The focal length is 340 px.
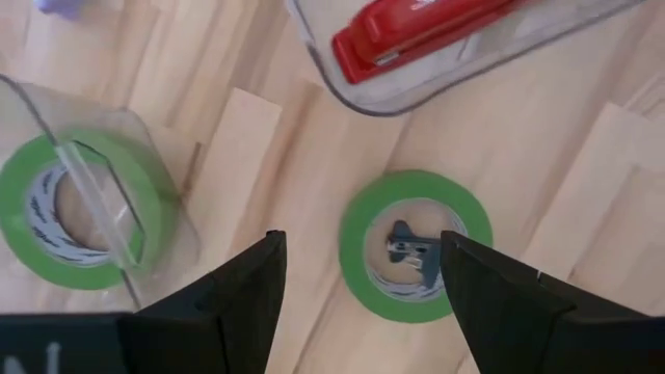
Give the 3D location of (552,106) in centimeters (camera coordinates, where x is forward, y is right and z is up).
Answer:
(26.5, 17.2, 6.7)

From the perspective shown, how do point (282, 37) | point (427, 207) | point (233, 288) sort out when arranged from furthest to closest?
point (427, 207) > point (282, 37) > point (233, 288)

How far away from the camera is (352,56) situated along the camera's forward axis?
240 mm

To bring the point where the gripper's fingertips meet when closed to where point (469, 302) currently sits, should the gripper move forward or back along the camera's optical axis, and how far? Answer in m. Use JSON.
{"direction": "back", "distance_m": 0.022}

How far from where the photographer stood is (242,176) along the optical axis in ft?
0.896

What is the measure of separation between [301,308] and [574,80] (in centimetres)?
28.9

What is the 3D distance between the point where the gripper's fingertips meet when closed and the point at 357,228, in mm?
147

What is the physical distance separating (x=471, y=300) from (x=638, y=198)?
29.1 cm

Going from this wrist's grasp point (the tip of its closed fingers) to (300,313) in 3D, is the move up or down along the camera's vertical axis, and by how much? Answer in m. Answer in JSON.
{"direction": "down", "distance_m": 0.088}

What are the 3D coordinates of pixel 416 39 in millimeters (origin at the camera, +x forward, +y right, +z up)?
(218, 53, 98)

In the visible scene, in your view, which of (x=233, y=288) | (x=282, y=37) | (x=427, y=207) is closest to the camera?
(x=233, y=288)

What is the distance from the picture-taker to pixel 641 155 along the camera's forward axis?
27.2 centimetres

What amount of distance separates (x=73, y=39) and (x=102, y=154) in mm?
94

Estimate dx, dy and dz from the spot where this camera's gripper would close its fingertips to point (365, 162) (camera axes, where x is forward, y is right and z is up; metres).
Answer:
(0.162, 0.014, 0.041)

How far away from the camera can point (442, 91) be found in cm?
26.3

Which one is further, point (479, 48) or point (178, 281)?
point (178, 281)

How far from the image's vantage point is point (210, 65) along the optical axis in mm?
258

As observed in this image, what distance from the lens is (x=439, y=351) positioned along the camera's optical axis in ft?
0.987

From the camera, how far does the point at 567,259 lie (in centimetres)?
28.7

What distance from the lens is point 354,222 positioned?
255 mm

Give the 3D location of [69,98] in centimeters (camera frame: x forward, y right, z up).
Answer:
(26.0, -20.8, 7.2)

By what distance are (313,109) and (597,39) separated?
226 millimetres

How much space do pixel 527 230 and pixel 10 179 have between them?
0.402 m

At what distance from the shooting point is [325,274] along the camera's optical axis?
288 mm

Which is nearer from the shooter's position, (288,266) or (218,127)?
(218,127)

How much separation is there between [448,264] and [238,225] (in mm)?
213

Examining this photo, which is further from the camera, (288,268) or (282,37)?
(288,268)
